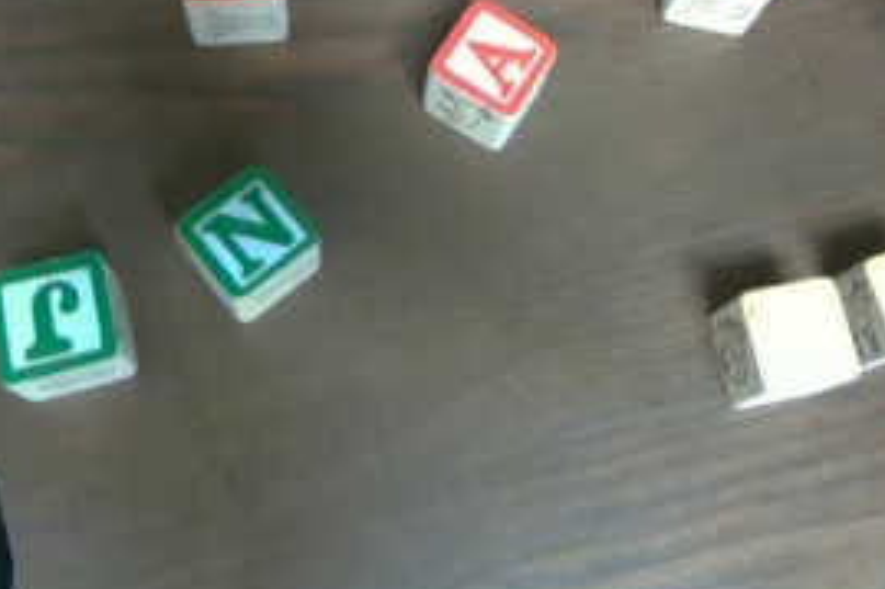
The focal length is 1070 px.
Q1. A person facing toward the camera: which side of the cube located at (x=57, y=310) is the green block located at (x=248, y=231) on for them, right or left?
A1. left

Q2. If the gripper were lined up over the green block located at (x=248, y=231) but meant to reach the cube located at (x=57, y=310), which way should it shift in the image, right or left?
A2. left

